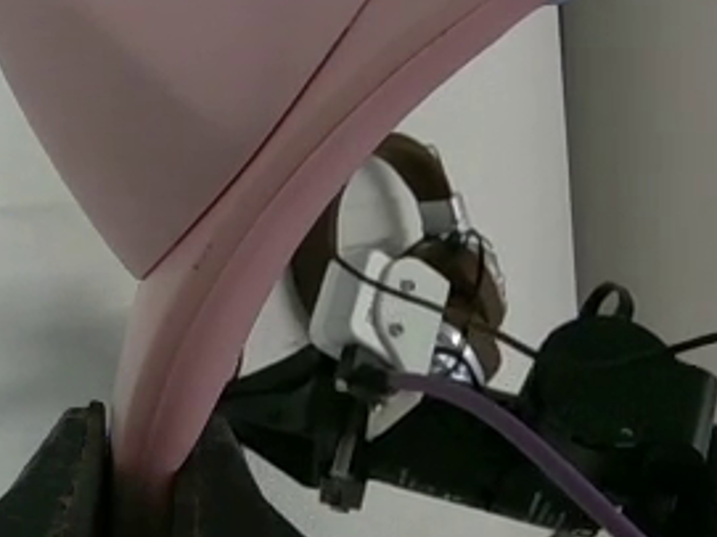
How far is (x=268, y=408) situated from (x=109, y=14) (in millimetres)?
408

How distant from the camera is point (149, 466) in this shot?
11.4cm

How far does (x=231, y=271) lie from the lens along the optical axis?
0.11 m

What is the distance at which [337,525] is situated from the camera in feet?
2.21

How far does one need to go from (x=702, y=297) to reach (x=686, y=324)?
3.0 centimetres

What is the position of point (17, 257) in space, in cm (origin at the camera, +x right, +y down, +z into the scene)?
(-15.5, -0.5, 45.4)

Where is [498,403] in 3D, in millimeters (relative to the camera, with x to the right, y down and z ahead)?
(60, 60, 470)

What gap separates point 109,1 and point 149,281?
0.03m

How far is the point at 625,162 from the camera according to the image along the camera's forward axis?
110.6 cm

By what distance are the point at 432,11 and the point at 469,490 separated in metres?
0.40

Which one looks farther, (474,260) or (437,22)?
(474,260)

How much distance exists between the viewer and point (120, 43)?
0.10 m

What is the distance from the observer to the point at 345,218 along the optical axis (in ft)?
2.23

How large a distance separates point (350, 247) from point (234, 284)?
578 mm

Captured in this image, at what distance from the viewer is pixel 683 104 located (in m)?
1.07

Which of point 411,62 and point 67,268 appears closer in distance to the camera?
point 411,62

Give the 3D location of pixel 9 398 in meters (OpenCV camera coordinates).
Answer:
(-0.157, 0.058, 0.448)

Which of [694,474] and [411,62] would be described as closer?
[411,62]

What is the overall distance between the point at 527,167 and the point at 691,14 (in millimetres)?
274

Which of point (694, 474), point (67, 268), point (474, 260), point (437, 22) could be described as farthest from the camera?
point (474, 260)

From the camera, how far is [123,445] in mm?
116

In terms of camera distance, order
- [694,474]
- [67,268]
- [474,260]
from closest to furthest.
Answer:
[694,474], [67,268], [474,260]

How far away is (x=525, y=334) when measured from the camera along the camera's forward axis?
0.92m
